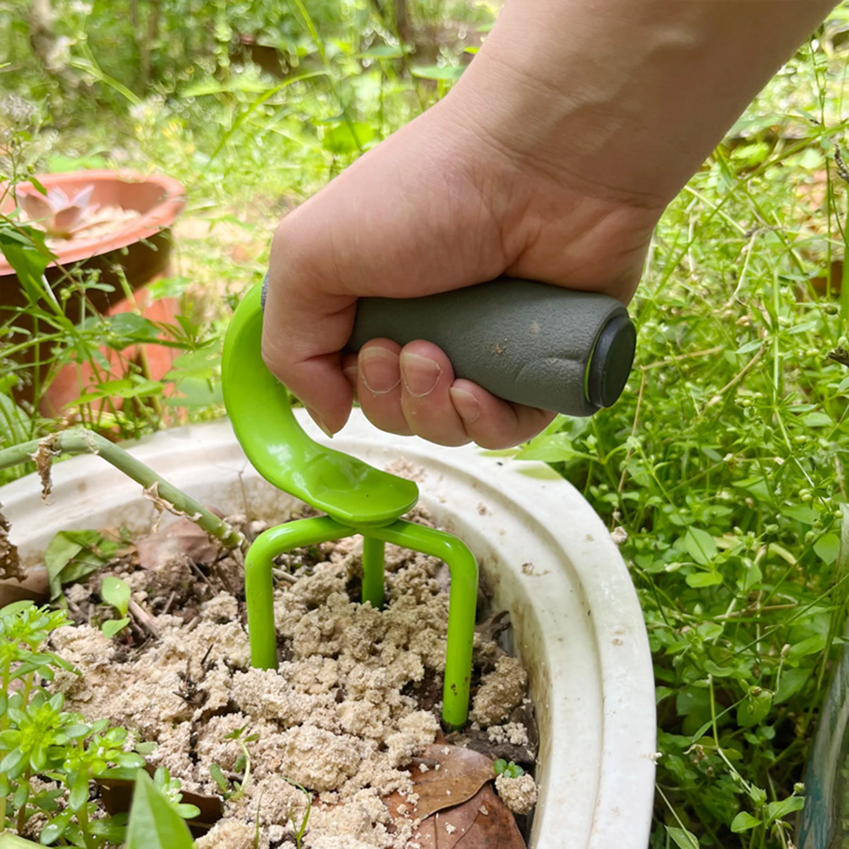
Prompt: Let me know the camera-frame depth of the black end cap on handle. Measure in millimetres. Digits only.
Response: 354

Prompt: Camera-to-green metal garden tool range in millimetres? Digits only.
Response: 415

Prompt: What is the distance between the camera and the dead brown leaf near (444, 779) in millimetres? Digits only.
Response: 402

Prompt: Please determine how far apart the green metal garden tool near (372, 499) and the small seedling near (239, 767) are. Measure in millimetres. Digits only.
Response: 101

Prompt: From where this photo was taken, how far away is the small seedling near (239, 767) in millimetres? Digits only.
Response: 395

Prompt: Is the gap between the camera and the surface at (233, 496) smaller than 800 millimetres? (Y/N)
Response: Y

